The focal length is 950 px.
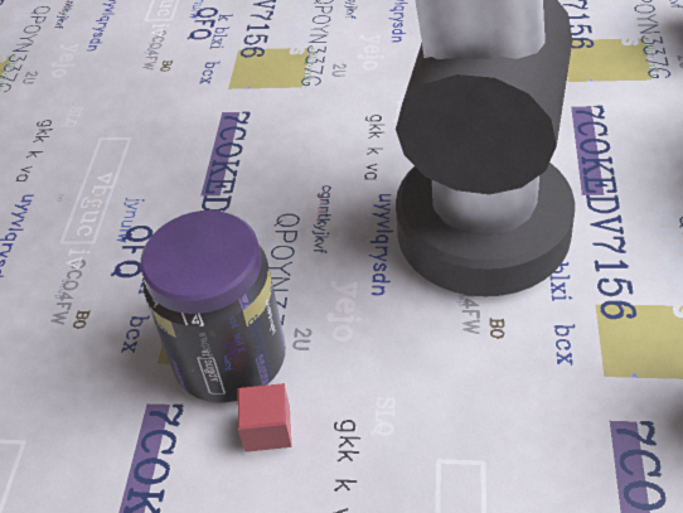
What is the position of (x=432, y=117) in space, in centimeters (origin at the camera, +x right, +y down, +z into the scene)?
(5.0, -7.6, 52.0)

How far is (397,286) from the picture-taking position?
62.6cm

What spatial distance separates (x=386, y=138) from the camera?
0.72 metres

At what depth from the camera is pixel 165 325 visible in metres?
0.53

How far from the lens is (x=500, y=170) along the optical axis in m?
0.54

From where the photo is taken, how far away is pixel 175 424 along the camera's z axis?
0.57 metres

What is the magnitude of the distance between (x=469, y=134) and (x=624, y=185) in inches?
7.59

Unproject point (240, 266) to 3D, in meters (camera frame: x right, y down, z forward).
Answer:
(-0.055, 0.005, 0.513)

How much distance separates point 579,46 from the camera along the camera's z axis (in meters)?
0.77

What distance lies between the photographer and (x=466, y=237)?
602 millimetres

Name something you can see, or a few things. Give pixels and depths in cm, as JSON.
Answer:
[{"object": "block", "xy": [264, 417], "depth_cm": 53.8}, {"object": "jar", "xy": [213, 304], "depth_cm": 50.8}]

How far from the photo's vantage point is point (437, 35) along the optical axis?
500 millimetres
